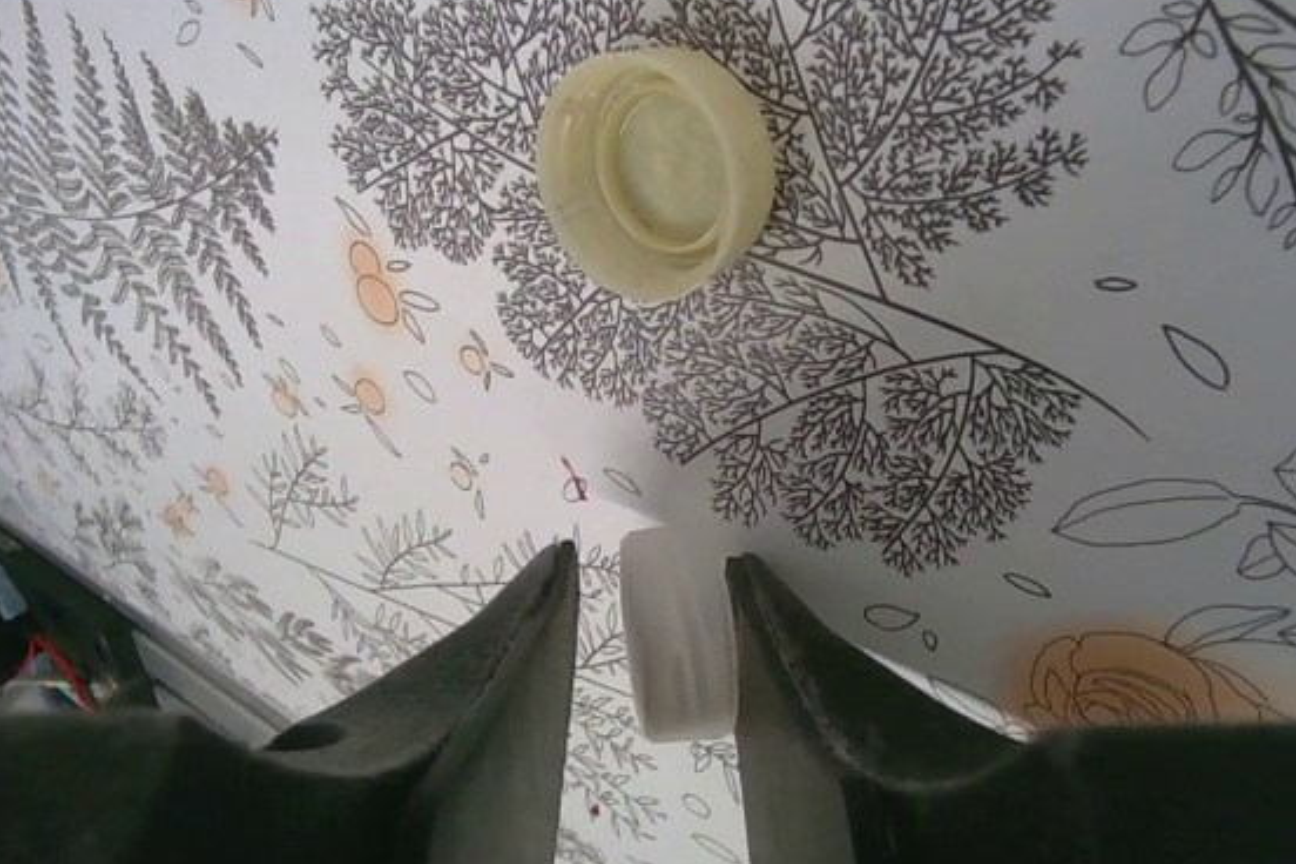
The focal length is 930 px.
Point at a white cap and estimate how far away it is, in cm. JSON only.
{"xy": [679, 642], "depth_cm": 13.5}
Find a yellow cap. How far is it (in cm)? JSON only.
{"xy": [658, 172], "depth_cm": 12.5}
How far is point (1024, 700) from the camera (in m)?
0.129
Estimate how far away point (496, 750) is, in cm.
8.0
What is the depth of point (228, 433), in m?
0.234
